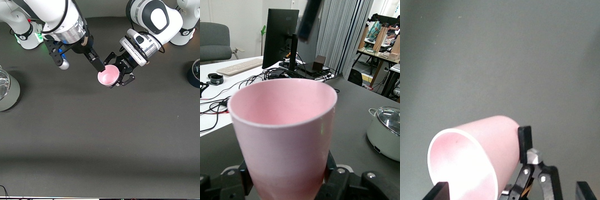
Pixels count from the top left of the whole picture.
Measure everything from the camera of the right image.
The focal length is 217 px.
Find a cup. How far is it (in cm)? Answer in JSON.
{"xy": [474, 163], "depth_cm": 22.0}
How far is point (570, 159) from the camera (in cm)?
66.8
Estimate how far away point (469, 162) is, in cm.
21.8
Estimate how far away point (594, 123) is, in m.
0.613
